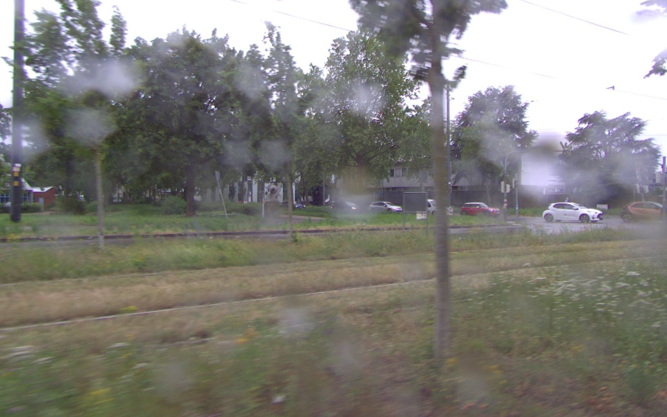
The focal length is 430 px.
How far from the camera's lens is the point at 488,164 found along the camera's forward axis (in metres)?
59.1

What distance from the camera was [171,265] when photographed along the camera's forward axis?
9.25 metres

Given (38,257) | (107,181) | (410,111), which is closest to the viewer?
(38,257)

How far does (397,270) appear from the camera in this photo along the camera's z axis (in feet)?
28.6

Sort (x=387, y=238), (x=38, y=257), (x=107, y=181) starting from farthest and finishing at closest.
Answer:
(x=107, y=181) > (x=387, y=238) > (x=38, y=257)

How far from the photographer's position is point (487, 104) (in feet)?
210

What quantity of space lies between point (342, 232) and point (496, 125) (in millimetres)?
49542

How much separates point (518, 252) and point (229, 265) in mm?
7318

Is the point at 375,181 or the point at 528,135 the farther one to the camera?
the point at 375,181

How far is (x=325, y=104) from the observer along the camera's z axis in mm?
43032

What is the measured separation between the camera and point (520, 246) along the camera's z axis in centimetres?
1358

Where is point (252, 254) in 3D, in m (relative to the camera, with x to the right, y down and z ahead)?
(-1.96, 1.08, 10.46)

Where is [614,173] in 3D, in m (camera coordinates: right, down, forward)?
(35.91, -4.42, 57.77)

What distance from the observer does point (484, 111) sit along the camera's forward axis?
191 ft

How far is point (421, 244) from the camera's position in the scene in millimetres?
13437

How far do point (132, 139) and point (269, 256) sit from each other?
2049 cm

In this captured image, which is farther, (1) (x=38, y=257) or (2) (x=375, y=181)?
(2) (x=375, y=181)

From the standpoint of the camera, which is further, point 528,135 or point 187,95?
point 528,135

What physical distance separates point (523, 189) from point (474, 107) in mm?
14056

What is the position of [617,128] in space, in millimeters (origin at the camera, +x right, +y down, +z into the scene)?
(51271, -14027, 81501)

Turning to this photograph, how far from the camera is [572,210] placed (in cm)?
3420

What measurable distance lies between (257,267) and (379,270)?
2.45m

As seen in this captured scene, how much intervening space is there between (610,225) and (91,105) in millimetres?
19885
